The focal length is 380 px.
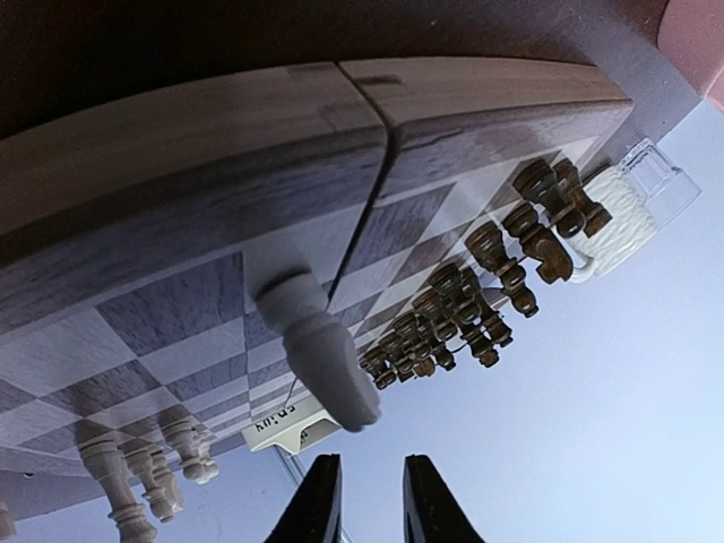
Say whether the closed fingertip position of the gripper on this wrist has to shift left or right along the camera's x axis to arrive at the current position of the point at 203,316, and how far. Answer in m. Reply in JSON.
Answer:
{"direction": "left", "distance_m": 0.039}

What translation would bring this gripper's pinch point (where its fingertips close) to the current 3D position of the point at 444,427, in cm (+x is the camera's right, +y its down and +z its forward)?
(13.4, 22.7, 54.3)

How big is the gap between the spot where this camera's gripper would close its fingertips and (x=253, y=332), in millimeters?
53

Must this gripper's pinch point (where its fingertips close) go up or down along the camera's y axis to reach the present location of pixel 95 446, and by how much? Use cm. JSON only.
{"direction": "down", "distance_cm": 1.8}

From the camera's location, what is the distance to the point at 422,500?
0.225 ft

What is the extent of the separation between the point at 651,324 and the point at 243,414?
56.4 centimetres

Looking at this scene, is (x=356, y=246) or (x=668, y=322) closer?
(x=356, y=246)

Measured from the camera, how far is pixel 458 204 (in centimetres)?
11.2

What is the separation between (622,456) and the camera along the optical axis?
1.570 ft

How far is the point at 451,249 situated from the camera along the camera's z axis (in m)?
0.155

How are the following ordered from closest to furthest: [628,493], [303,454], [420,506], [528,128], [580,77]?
[420,506]
[528,128]
[580,77]
[628,493]
[303,454]

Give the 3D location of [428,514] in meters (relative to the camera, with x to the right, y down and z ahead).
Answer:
(0.012, 0.048, 0.063)

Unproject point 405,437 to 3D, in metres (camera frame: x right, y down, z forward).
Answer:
(0.071, 0.317, 0.673)

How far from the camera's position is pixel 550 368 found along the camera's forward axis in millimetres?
548

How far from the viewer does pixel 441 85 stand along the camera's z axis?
0.078 m

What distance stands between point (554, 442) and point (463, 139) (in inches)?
24.72

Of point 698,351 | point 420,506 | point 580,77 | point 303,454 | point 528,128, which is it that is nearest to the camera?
point 420,506

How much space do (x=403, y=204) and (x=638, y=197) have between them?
35.9 cm

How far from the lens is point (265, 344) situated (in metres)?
0.125

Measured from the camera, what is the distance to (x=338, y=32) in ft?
0.220

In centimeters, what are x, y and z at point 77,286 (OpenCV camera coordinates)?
(-4.6, 0.3, 4.8)

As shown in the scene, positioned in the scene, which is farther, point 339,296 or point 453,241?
point 453,241

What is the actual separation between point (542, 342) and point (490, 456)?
0.223 metres

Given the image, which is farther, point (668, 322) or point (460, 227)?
point (668, 322)

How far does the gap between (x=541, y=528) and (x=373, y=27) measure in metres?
0.767

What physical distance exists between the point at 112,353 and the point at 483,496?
0.708 meters

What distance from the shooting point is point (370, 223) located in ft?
0.293
